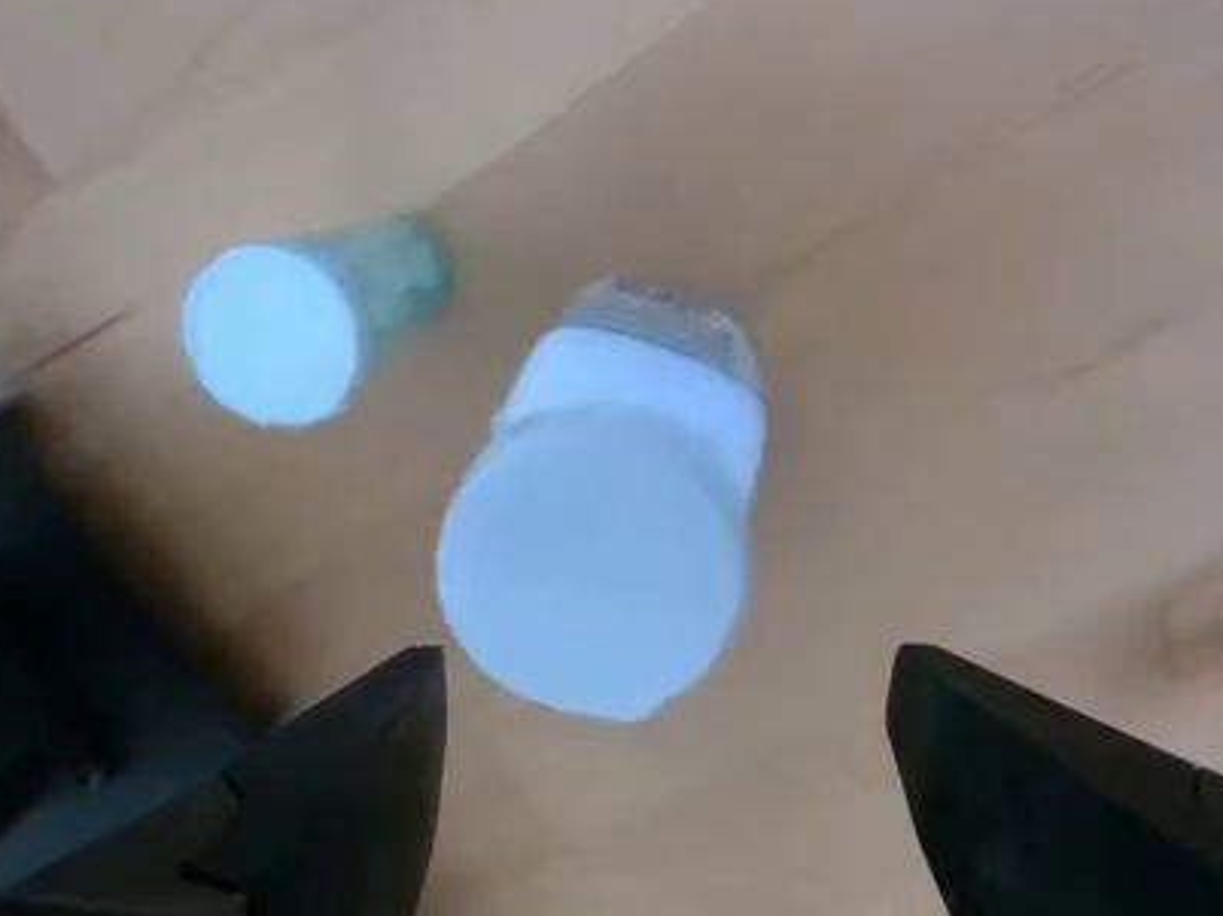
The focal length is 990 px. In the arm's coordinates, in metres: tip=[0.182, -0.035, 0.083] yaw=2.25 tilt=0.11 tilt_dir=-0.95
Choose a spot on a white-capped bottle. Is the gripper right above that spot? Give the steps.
White-capped bottle: pixel (594, 546)
Where the gripper would land: (666, 627)
Offset right in the picture ≈ -0.010 m
Offset up in the picture ≈ 0.010 m
Picture right, in the arm's axes = (cos(yaw), sin(yaw)) = (cos(2.25), sin(2.25)) = (-0.628, 0.778)
Picture up, in the arm's axes = (-sin(yaw), cos(yaw)) = (-0.778, -0.628)
Move = offset right × picture right + offset up × picture up = -0.010 × (-0.628, 0.778) + 0.010 × (-0.778, -0.628) = (-0.002, -0.014) m
Target = tip + move = (0.182, -0.035) + (-0.002, -0.014) = (0.180, -0.049) m
Length of the move = √((-0.002)² + (-0.014)²) = 0.014 m
Lined up (within 0.02 m)? 0.014 < 0.02, so yes
